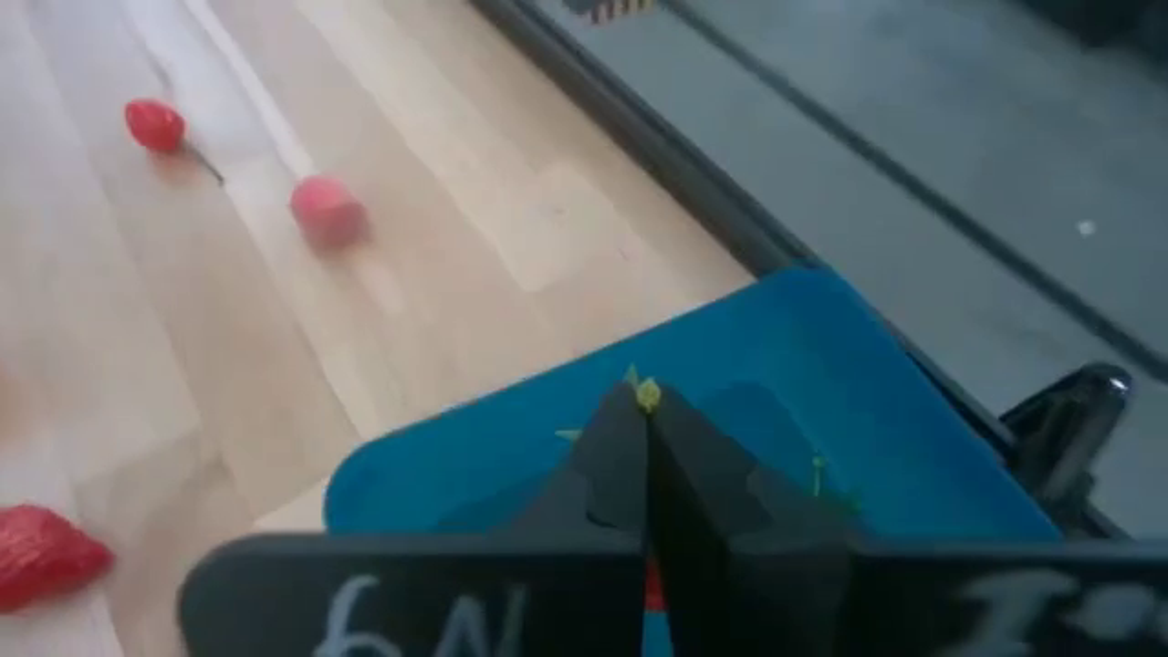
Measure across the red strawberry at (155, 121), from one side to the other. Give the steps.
Actual size ≈ 2.4 cm
Opposite edges: (155, 101), (155, 150)
Size in the image = 150 - 101 = 49 px
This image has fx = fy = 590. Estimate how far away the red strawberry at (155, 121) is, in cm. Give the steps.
Depth = focal length · actual size / size in the image = 590 · 2.4 / 49 = 28.9 cm
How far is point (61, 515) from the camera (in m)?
0.212
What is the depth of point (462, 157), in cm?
32.7
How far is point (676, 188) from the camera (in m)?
0.323
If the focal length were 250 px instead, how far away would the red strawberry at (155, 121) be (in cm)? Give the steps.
Depth = focal length · actual size / size in the image = 250 · 2.4 / 49 = 12.2 cm
